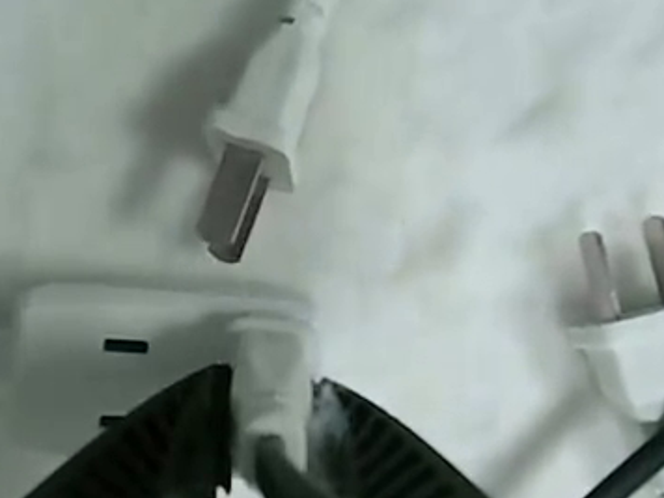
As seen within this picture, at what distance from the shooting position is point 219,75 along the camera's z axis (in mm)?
143

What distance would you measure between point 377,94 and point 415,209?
2.1 cm

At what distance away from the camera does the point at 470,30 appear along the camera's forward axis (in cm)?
14.6

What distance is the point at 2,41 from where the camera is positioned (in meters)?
0.140

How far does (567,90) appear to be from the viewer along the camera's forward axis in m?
0.147

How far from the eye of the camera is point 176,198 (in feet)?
0.465

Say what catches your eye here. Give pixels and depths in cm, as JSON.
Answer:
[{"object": "socket block", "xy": [97, 360], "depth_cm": 13.4}, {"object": "white plug", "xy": [271, 357], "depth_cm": 12.7}, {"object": "loose plug", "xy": [278, 81], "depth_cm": 12.9}]

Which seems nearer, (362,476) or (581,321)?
(362,476)

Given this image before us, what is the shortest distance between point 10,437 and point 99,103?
58 millimetres

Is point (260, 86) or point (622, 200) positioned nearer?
point (260, 86)

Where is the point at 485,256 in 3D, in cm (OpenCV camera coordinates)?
(2.7, 0.1, 14.6)

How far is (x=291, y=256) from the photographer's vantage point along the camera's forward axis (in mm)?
143

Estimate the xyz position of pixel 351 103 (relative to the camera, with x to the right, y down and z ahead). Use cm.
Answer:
(0.3, -2.5, 14.4)

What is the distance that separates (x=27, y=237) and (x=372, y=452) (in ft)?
0.226

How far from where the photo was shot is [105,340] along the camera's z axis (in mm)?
134

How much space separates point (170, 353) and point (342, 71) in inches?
2.18

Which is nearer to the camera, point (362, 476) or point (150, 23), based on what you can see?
point (362, 476)

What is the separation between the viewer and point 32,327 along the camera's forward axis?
13.4cm
